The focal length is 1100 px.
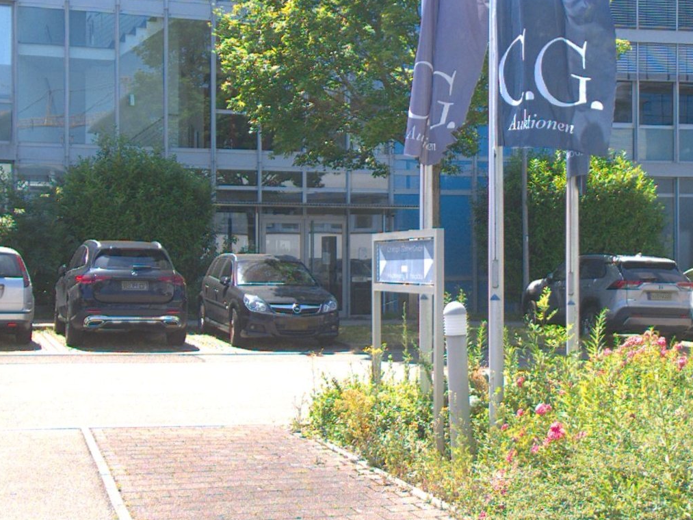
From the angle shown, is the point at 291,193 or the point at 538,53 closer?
the point at 538,53

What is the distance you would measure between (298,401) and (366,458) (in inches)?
150

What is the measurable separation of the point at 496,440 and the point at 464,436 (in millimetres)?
548

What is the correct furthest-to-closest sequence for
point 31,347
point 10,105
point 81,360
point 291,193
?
point 291,193, point 10,105, point 31,347, point 81,360

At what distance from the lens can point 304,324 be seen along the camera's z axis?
59.0 ft

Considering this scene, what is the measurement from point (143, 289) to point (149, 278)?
21 centimetres

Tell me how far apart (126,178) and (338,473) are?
16.6 meters

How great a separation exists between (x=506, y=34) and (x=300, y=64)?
39.3 feet

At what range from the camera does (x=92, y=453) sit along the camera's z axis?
8521 millimetres

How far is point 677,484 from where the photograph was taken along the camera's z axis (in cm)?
467

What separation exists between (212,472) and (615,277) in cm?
1376

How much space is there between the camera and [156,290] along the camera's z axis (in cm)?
1745

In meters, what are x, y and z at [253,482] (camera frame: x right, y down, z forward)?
(-0.63, 1.45, 7.60)

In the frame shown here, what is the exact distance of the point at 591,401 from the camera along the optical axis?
652 centimetres

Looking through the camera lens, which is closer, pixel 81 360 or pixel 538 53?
pixel 538 53

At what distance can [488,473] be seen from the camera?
6.89 metres

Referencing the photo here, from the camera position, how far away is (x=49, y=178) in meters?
26.9

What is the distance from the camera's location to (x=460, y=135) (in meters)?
9.25

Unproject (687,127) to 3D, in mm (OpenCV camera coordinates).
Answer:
(9796, -3627, 31463)

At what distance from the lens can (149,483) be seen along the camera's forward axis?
7.47 m

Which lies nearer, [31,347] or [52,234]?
[31,347]

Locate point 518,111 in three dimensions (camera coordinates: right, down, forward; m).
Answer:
(1.29, -1.06, 8.20)

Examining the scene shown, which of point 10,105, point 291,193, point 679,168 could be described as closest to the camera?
point 10,105
